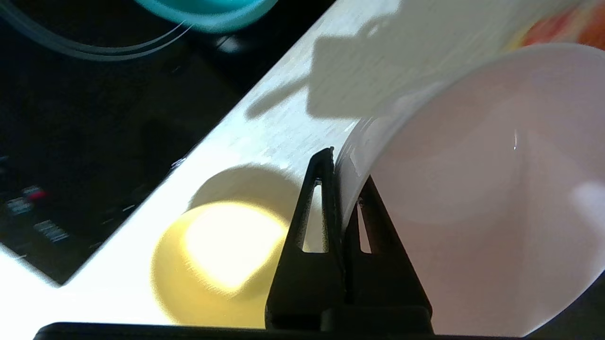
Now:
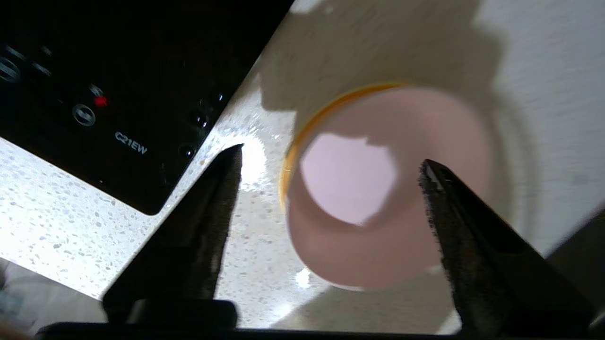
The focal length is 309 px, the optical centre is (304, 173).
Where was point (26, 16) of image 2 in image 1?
out of view
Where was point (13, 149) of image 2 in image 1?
out of view
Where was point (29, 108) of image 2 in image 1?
out of view
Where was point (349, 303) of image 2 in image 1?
out of view
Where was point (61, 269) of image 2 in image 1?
out of view
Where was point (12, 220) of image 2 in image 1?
out of view
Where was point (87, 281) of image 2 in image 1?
out of view
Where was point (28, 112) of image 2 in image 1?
out of view
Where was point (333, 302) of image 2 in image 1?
out of view
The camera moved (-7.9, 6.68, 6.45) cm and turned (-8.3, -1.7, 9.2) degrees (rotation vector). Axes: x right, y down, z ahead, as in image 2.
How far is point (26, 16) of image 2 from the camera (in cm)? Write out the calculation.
Match in image 1: out of view, so can't triangulate
Depth ≈ 17.4 cm
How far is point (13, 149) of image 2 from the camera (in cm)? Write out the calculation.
Match in image 1: out of view, so can't triangulate
Depth ≈ 20.6 cm
